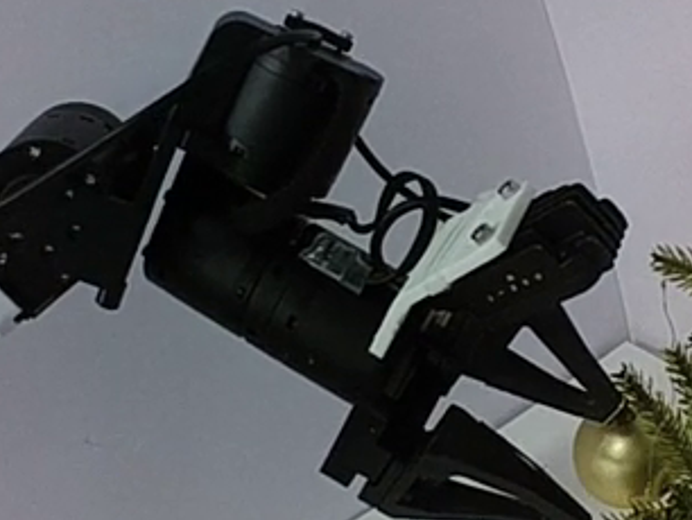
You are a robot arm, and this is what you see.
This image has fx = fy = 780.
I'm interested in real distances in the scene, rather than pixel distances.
I'd like to know the distance between pixel (482, 432) and pixel (387, 48). No need to be exact. Tell me briefly.
=> The Euclidean distance from pixel (482, 432) to pixel (387, 48) measures 47 centimetres.
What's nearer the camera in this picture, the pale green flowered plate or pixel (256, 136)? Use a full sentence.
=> There isn't a pale green flowered plate in this view.
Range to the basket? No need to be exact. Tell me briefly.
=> I don't see the basket anywhere in the frame.
Locate the matte gold ball with one point.
=> (623, 457)
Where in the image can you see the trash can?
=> I can't spot any trash can.
